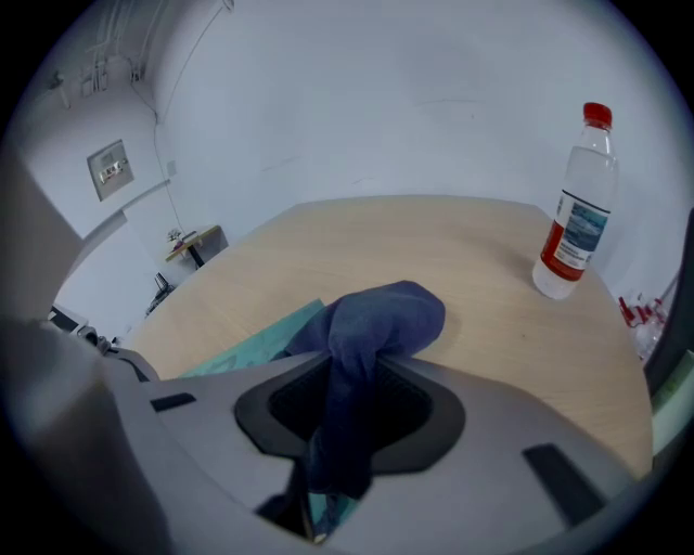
> What's the depth to the cloth @ (378, 324)? I need it in centimetres.
about 10.2 centimetres
> What's the distance from my viewpoint to the surface at (458, 266)? I need it in centimetres.
about 21.7 centimetres
> How far is it from the cloth @ (378, 324) over to the surface at (322, 368)? I need it in centimetres.
about 4.4 centimetres
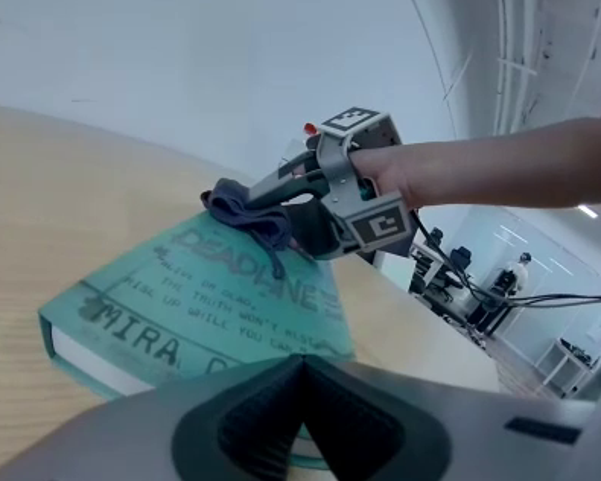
> What's the depth to the surface at (120, 197)? I need it in centimetres.
about 25.1 centimetres
> What's the distance from my viewpoint to the surface at (256, 89)? I need it in centimetres.
about 76.9 centimetres
> How far is it from the surface at (305, 168) over to the surface at (265, 29)? I need it in centimetres.
about 80.8 centimetres
